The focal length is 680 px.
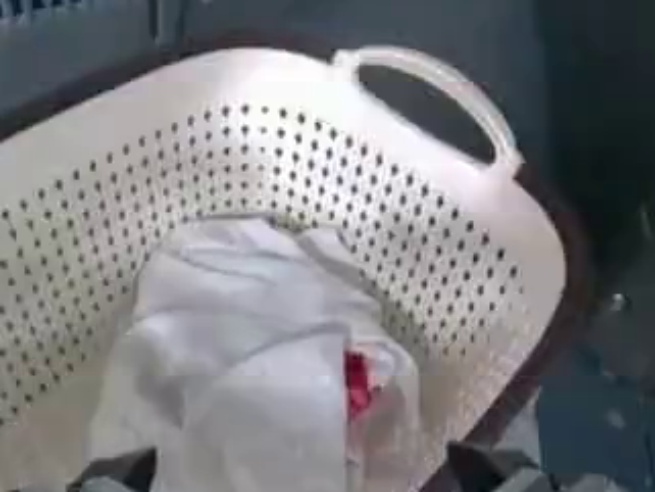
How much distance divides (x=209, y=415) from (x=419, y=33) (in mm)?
787

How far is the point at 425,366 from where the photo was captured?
52.9cm

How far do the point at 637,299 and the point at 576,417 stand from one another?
0.122 m

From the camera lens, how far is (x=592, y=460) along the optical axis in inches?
22.88

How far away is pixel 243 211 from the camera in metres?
0.573

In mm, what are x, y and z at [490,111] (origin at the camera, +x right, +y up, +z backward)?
(98, 80, -423)

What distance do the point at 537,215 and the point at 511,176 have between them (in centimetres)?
3.1

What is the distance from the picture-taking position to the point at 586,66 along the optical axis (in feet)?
2.687

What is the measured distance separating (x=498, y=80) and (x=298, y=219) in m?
0.545

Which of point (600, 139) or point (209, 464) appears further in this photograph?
point (600, 139)

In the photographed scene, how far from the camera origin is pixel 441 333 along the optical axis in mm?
516

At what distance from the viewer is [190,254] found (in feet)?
1.739

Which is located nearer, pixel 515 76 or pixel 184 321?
pixel 184 321

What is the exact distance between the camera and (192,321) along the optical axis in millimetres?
493

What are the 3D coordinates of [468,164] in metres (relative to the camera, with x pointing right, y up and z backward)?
(0.091, 0.052, -0.454)

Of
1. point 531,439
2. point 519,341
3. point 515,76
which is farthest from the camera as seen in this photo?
point 515,76

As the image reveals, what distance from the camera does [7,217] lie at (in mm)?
425

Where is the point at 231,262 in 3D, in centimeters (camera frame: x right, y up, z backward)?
(-7.6, -1.3, -52.4)

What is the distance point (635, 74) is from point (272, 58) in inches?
13.85

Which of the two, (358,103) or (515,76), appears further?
(515,76)

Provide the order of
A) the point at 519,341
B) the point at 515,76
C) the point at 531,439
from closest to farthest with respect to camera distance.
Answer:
the point at 519,341 → the point at 531,439 → the point at 515,76

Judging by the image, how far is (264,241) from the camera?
1.793 ft

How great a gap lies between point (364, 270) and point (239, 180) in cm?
12.6
